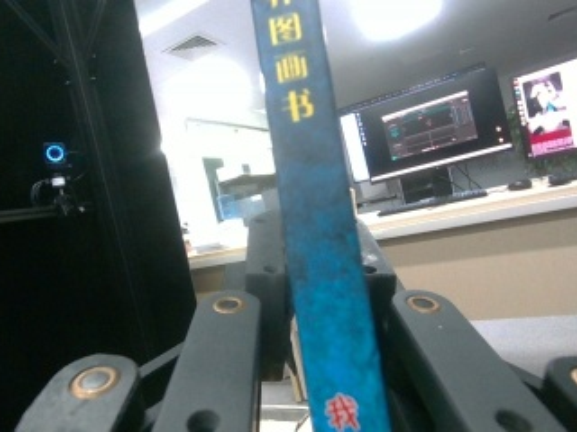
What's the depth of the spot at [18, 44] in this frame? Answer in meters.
approx. 1.346 m
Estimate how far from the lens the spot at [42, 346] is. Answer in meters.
approx. 1.246 m
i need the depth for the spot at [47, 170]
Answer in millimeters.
approx. 1359 mm
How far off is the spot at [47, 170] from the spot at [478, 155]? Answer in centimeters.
approx. 164.3 cm
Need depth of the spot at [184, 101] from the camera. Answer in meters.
approx. 4.270 m
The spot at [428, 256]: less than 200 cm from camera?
yes
